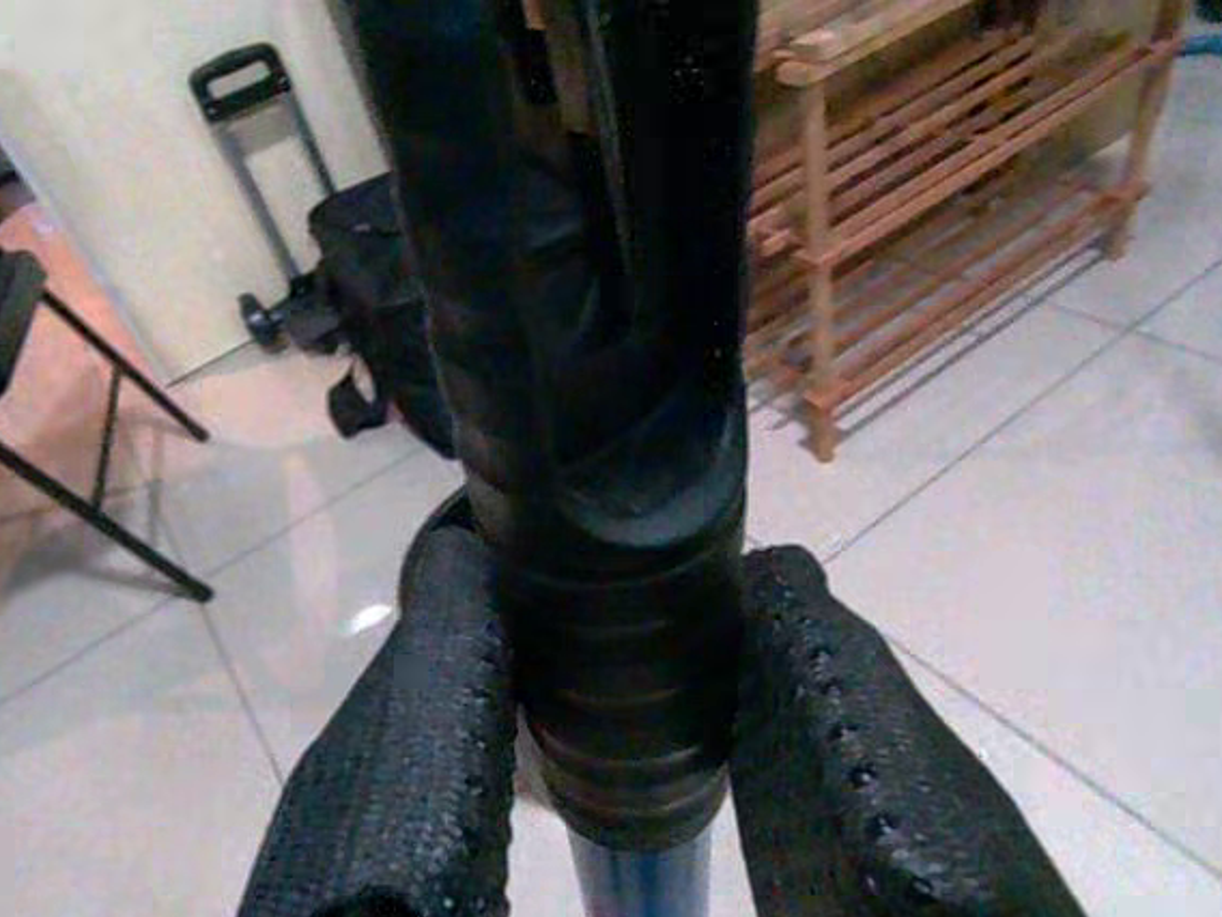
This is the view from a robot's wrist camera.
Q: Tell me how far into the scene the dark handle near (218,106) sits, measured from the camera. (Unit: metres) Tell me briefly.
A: The range from the camera to the dark handle near (218,106) is 1.341 m.
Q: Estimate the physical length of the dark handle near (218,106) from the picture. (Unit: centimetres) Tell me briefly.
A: Lengthwise, the dark handle near (218,106) comes in at around 14.3 cm.
